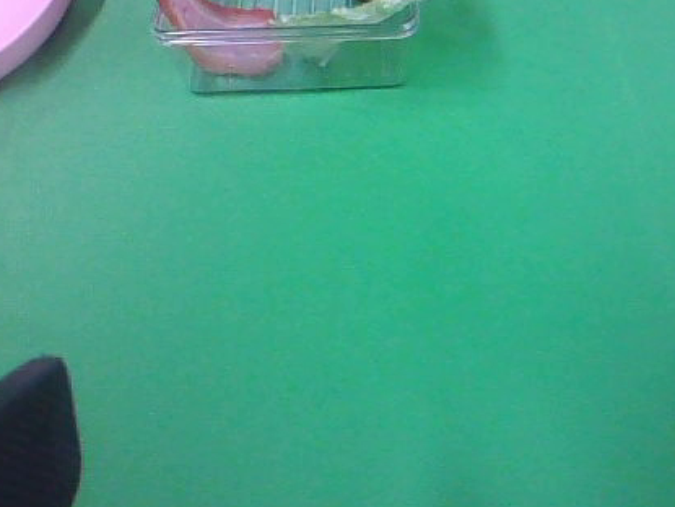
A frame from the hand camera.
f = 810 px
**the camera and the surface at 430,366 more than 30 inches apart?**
nope

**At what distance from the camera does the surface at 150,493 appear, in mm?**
It's about 334 millimeters away.

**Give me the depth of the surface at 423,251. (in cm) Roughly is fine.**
Somewhere near 38 centimeters.

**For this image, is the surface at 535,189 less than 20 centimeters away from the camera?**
nope

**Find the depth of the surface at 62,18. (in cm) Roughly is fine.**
It's 48 centimeters away.

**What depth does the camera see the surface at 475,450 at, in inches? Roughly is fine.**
I'd say 13 inches.

